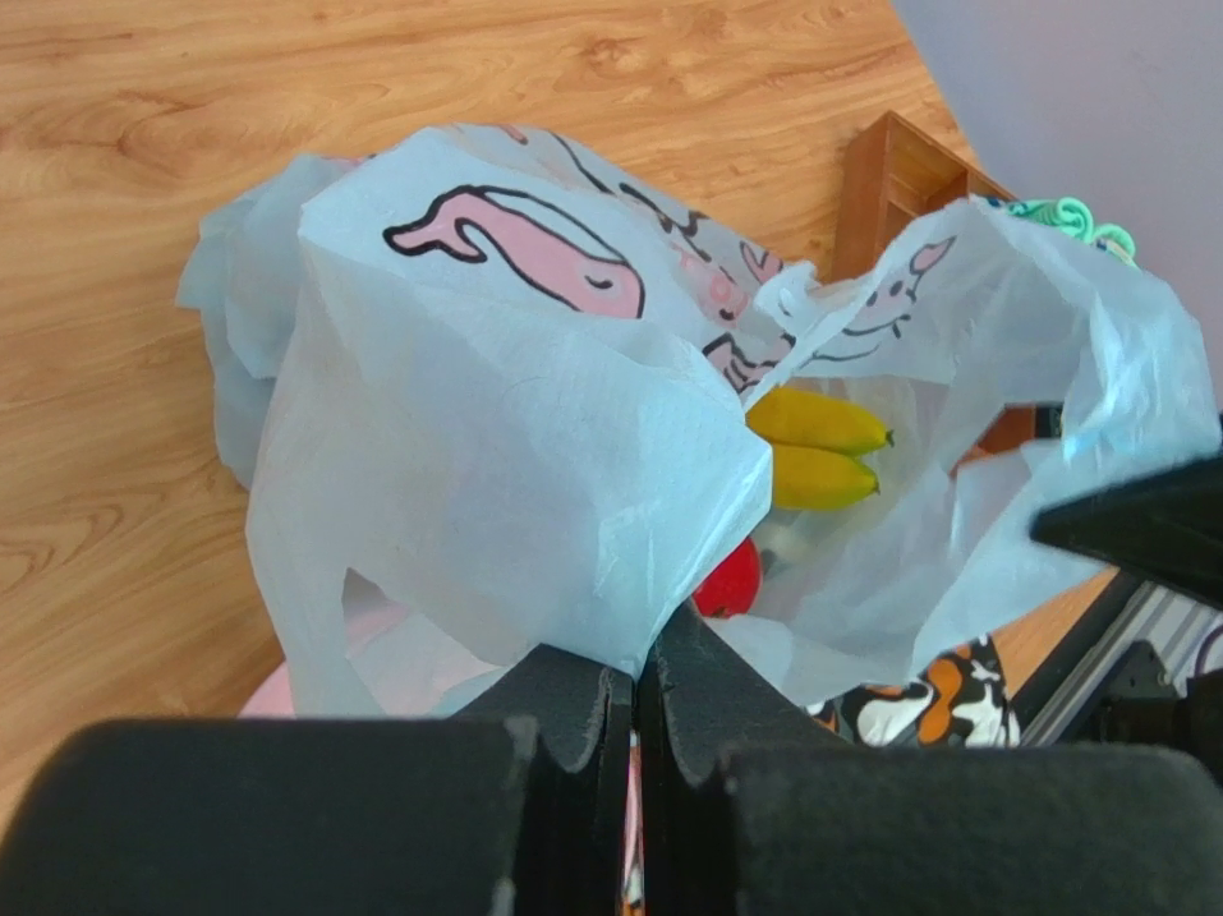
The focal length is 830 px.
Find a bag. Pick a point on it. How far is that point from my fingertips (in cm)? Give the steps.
Where the fingertips would meet: pixel (637, 573), depth ≈ 14.9 cm
Bag: pixel (513, 334), depth ≈ 11.7 cm
Forward = object depth - fingertip depth = 11.7 - 14.9 = -3.2 cm
Right of the fingertips ≈ -1.7 cm
Down from the fingertips ≈ -3.8 cm
Distance = √(forward² + right² + down²) = √((-3.2)² + (-1.7)² + (-3.8)²) = 5.3 cm
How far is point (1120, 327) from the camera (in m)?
0.261
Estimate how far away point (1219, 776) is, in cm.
53.7
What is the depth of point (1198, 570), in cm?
27.6
